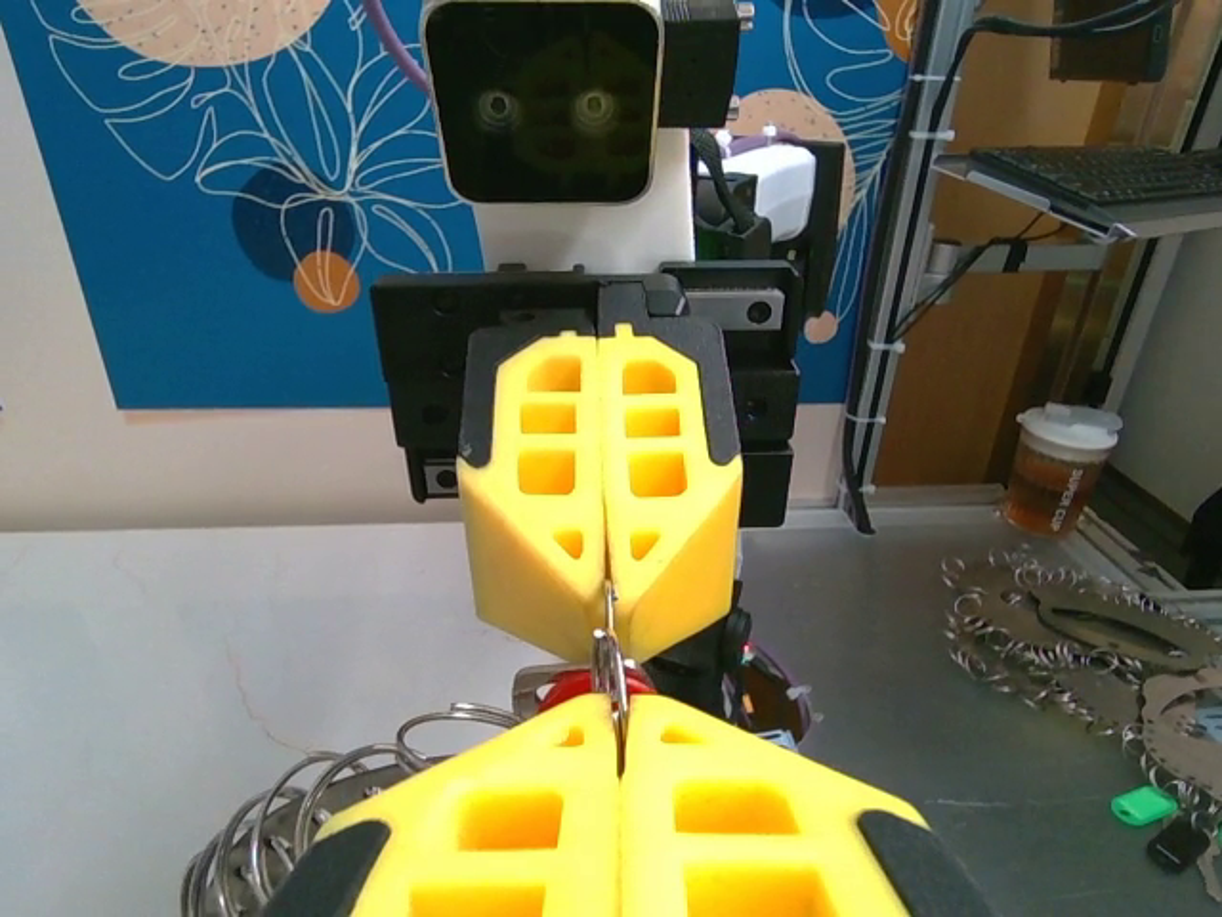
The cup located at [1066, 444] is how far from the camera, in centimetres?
78.0 cm
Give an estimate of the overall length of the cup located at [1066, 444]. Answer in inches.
5.7 in
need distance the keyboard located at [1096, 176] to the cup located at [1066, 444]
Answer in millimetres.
274 mm
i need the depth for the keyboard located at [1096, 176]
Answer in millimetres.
638 mm
